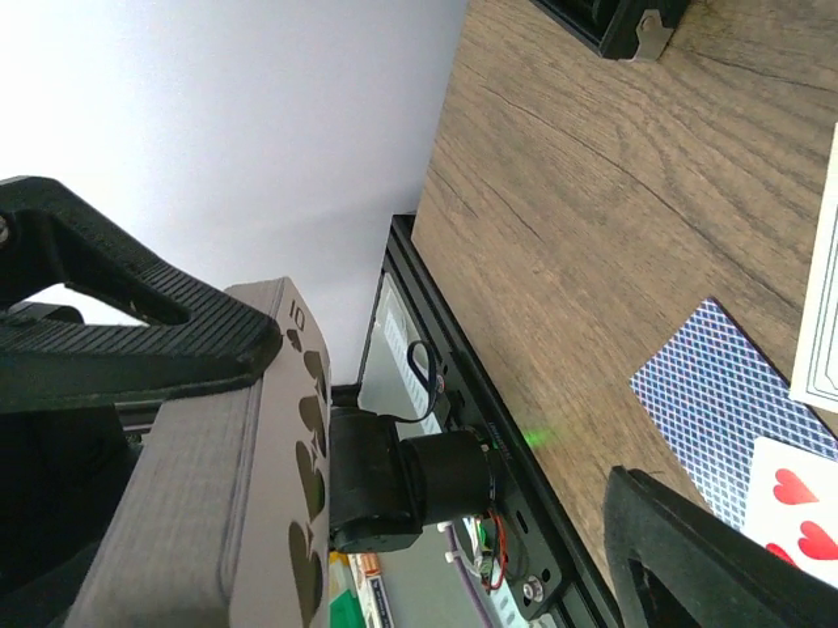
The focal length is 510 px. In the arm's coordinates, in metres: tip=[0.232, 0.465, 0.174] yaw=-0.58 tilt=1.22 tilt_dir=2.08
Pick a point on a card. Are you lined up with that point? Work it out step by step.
Card: at (792, 489)
Spot straight below the gripper: (424, 498)
Gap right in the image ≈ -0.034 m (as if seen from straight overhead; perspective puts the point's pixel right of the landing spot)
Gap up in the image ≈ -0.029 m
Image right, in the arm's axes = (cos(yaw), sin(yaw)) = (cos(-0.58), sin(-0.58)) = (0.836, -0.548)
Image up, in the arm's axes = (-sin(yaw), cos(yaw)) = (0.548, 0.836)
Move = gap right × image right + gap up × image up = -0.034 × (0.836, -0.548) + (-0.029) × (0.548, 0.836) = (-0.044, -0.006) m
Target = tip + move = (0.232, 0.465) + (-0.044, -0.006) = (0.188, 0.459) m
Length of the move = √((-0.044)² + (-0.006)²) = 0.044 m
Lined up (within 0.02 m)? 0.044 ≥ 0.02, so no
